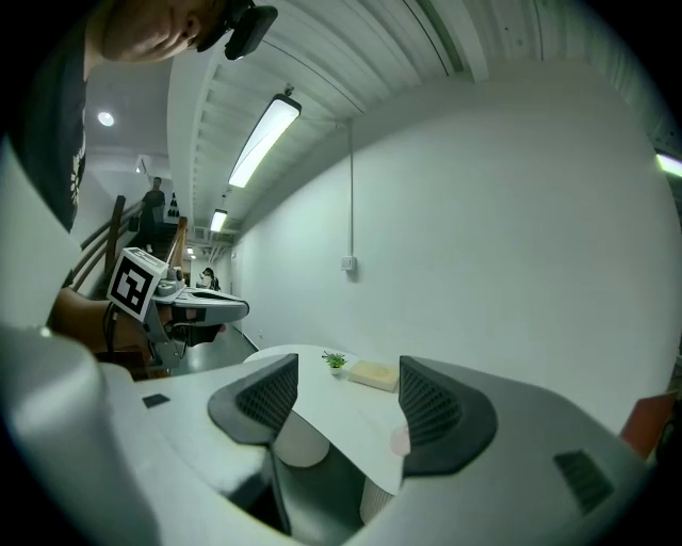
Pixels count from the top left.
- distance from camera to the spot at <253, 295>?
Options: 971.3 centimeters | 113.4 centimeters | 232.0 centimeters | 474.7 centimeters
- 232.0 centimeters
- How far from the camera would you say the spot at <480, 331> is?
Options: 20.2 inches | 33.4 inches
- 20.2 inches
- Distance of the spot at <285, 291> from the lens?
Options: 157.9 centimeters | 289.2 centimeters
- 157.9 centimeters
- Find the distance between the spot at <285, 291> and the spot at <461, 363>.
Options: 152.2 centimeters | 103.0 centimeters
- 152.2 centimeters
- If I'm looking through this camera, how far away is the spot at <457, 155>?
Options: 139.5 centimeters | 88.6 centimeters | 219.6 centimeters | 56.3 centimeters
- 56.3 centimeters
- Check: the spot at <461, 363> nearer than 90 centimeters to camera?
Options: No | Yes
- Yes
